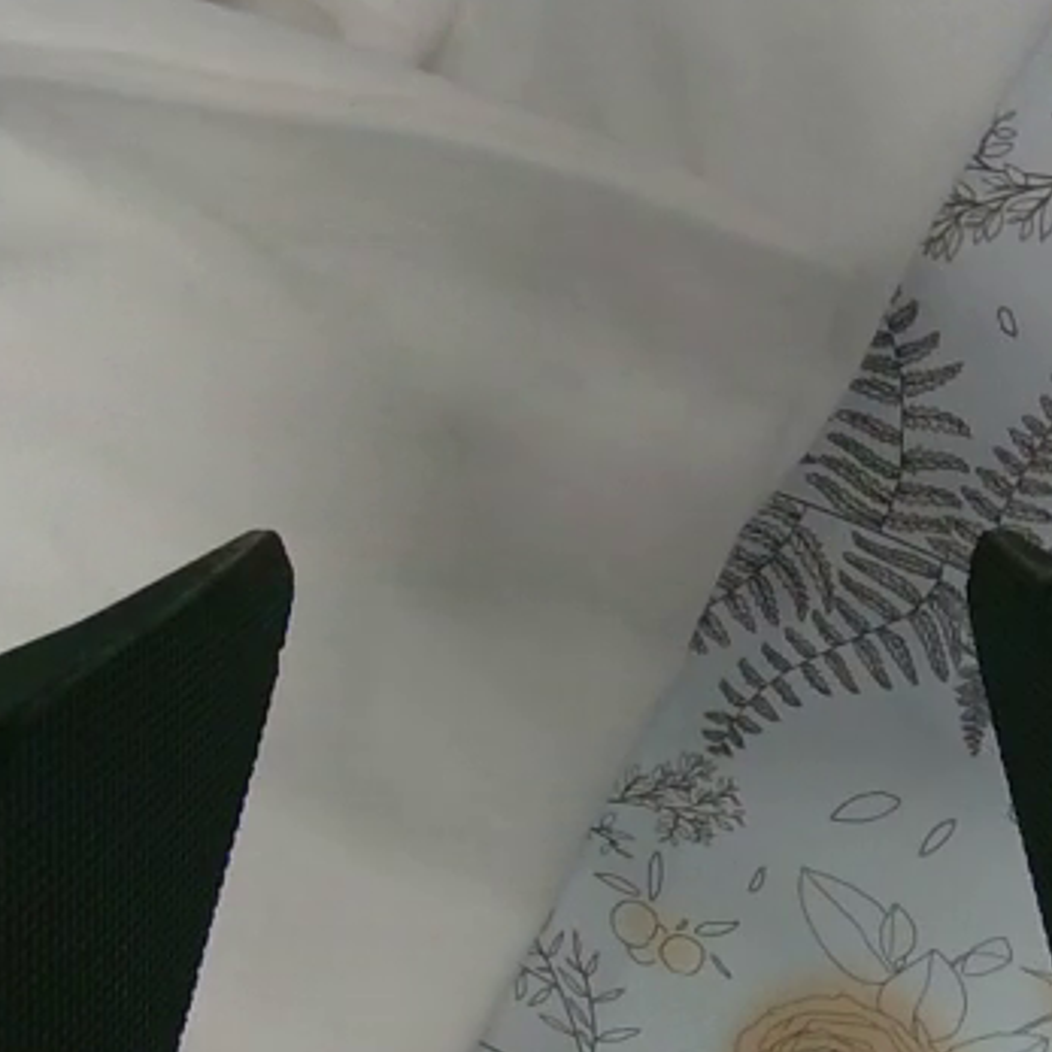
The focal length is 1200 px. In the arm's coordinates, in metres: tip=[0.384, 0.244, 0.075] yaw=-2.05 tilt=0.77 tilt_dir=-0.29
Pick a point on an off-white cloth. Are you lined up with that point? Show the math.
Off-white cloth: pixel (113, 271)
Spot straight below the gripper: (693, 477)
Offset right in the picture ≈ -0.107 m
Offset up in the picture ≈ 0.035 m
Picture right, in the arm's axes = (cos(yaw), sin(yaw)) = (cos(-2.05), sin(-2.05)) = (-0.461, -0.887)
Picture up, in the arm's axes = (-sin(yaw), cos(yaw)) = (0.887, -0.461)
Move = offset right × picture right + offset up × picture up = -0.107 × (-0.461, -0.887) + 0.035 × (0.887, -0.461) = (0.080, 0.079) m
Goal = tip + move = (0.384, 0.244) + (0.080, 0.079) = (0.464, 0.323) m
Distance to move = √(0.080² + 0.079²) = 0.112 m
Lined up (within 0.02 m)? 0.112 ≥ 0.02, so no
